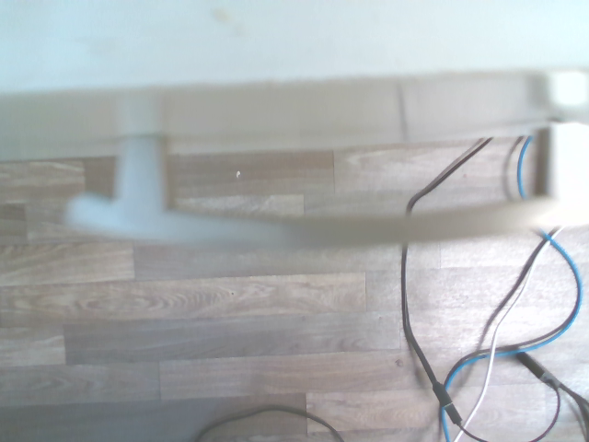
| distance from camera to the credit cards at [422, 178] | not visible |
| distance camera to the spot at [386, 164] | 89.5 centimetres |
